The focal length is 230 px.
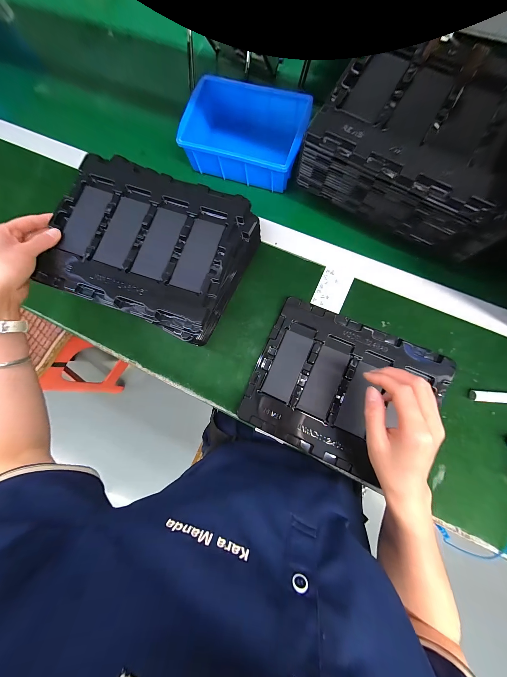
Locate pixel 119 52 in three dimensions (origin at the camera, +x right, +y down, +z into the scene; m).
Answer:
(-0.474, -1.011, 0.814)

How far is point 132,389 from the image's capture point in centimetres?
105.1

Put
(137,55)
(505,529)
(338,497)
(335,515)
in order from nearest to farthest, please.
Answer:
(335,515), (338,497), (505,529), (137,55)

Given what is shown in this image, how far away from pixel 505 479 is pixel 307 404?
30.3cm

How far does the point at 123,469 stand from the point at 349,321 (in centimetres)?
104.7

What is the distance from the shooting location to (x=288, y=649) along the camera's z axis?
5.52 inches

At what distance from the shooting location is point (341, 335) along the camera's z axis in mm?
369

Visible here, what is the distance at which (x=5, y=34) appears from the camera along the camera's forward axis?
2.169 feet

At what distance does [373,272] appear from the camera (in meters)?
0.386

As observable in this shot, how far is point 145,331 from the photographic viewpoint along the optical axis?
1.346 feet

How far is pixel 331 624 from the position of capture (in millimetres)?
161

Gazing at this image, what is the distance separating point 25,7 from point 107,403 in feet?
4.153

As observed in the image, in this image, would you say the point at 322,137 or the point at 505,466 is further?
the point at 505,466

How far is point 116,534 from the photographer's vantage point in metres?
0.187

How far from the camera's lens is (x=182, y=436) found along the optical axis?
111.4 cm

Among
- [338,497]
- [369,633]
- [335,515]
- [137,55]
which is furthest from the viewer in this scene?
[137,55]

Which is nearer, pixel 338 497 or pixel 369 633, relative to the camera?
pixel 369 633

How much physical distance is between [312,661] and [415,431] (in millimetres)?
181

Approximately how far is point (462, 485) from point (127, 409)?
3.632ft

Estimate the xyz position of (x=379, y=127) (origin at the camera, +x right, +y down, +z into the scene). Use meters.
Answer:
(0.156, -0.262, 0.285)

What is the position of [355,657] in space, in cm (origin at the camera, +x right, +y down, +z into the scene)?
(6.7, 21.0, 15.2)

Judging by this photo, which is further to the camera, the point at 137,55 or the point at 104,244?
the point at 137,55

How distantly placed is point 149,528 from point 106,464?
924 millimetres
